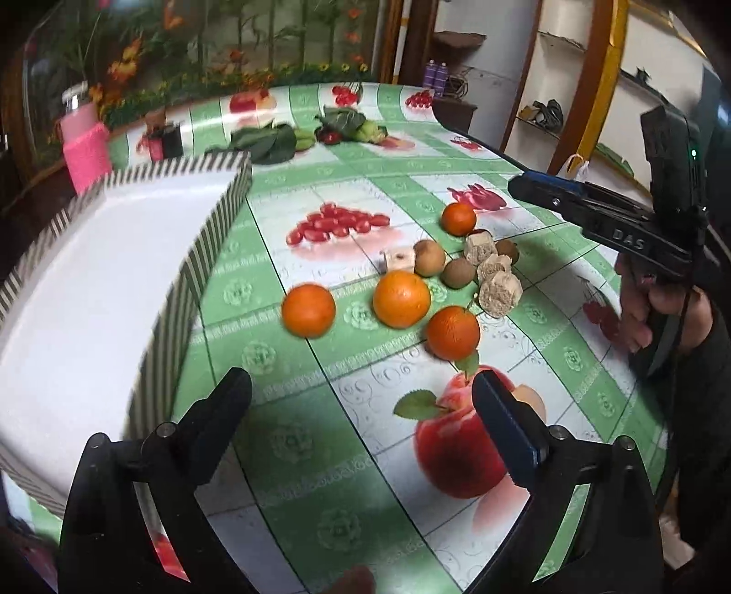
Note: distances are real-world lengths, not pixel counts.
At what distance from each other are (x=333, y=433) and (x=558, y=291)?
23.1 cm

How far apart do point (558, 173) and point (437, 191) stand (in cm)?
107.0

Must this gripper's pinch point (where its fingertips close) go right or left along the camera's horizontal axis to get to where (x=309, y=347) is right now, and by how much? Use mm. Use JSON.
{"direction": "left", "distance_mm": 30}

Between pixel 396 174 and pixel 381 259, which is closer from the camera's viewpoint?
pixel 381 259

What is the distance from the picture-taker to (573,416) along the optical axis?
0.452 ft

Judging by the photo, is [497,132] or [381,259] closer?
[381,259]

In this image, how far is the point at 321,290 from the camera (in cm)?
15.6

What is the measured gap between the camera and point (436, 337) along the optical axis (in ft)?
0.488

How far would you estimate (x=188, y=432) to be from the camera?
0.064 meters

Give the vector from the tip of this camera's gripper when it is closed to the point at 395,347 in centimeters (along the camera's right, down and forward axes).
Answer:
(2.0, -0.6, 3.4)

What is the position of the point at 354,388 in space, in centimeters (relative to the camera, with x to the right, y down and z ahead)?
(-0.4, 4.8, 14.3)

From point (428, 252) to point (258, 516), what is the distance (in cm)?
18.9

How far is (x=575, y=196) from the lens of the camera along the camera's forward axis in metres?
0.133

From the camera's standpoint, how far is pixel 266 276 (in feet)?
0.620

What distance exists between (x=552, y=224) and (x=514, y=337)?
0.804 feet

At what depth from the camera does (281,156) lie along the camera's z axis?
0.328 m

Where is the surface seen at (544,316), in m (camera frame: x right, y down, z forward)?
(0.149, 0.015, 0.195)

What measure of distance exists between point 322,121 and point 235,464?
444 millimetres

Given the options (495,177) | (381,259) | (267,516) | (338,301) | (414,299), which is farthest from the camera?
(495,177)

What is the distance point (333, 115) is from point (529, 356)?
1.370ft

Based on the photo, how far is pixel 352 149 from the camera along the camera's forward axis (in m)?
0.376

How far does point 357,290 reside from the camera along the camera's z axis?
0.191 meters

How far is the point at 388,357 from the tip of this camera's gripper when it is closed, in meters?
0.032

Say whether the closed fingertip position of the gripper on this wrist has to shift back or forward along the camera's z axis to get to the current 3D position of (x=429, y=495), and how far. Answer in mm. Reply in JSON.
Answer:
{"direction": "back", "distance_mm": 23}

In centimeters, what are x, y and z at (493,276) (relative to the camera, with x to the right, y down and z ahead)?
(9.1, -1.5, 18.1)

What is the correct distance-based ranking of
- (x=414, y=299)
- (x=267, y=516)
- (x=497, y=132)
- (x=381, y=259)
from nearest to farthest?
(x=267, y=516)
(x=414, y=299)
(x=381, y=259)
(x=497, y=132)

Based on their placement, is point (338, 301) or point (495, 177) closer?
point (338, 301)
